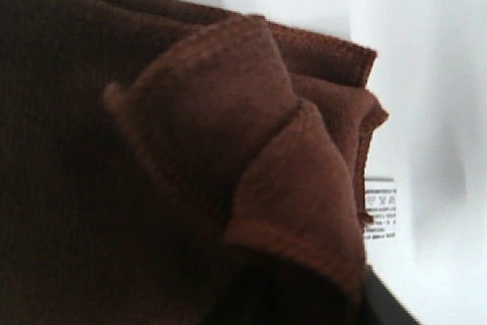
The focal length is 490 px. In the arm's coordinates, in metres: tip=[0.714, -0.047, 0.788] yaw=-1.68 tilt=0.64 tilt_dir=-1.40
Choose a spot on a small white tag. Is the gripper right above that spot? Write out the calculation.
Small white tag: at (379, 188)
Where the gripper would land: (215, 244)
Gap right in the picture ≈ 0.076 m
Gap up in the picture ≈ 0.008 m
Picture right, in the arm's axes = (cos(yaw), sin(yaw)) = (cos(-1.68), sin(-1.68)) = (-0.109, -0.994)
Picture up, in the arm's axes = (-sin(yaw), cos(yaw)) = (0.994, -0.109)
Move = gap right × picture right + gap up × picture up = 0.076 × (-0.109, -0.994) + 0.008 × (0.994, -0.109) = (0.000, -0.076) m
Goal = tip + move = (0.714, -0.047) + (0.000, -0.076) = (0.714, -0.123) m
Distance to move = √(0.000² + (-0.076)²) = 0.076 m
Lined up (within 0.02 m)? 0.076 ≥ 0.02, so no
